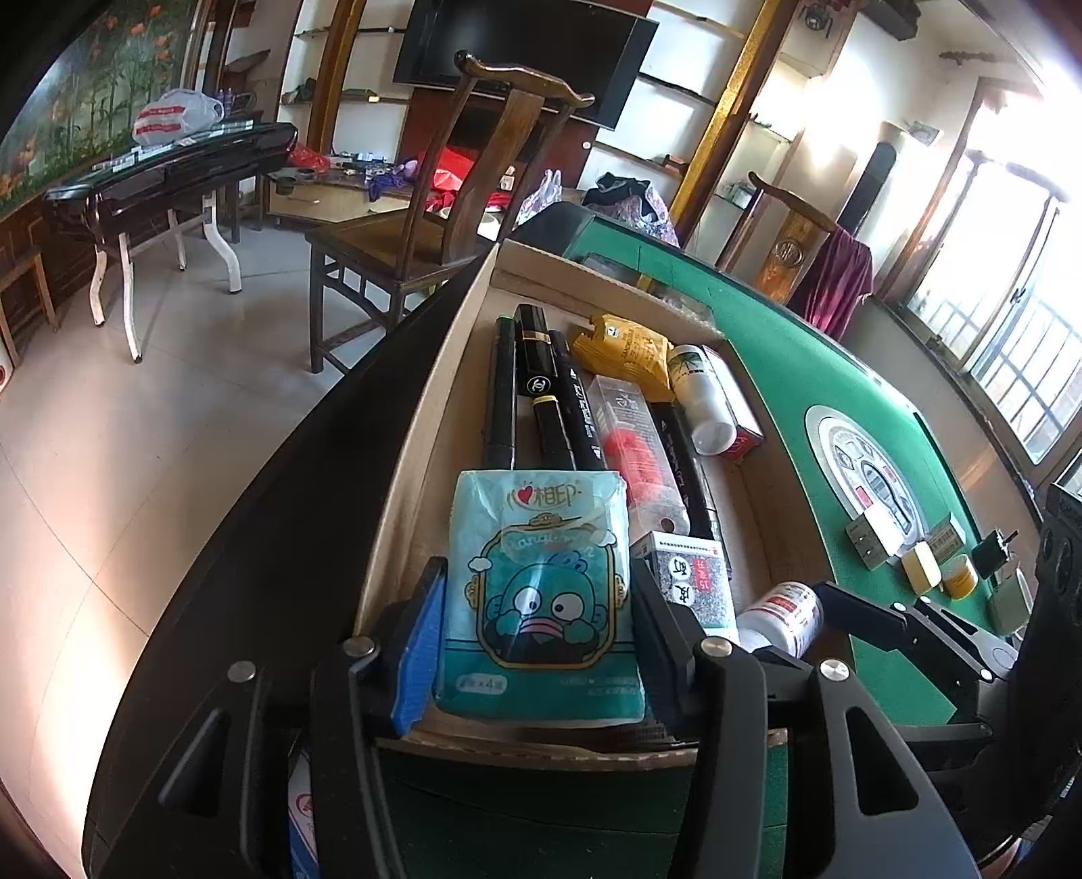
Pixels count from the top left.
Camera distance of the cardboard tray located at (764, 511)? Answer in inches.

Approx. 9 in.

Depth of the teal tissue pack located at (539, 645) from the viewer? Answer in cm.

Approx. 10 cm.

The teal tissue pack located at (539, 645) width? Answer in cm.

Approx. 5 cm.

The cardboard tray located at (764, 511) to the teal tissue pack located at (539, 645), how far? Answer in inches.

Approx. 7 in.

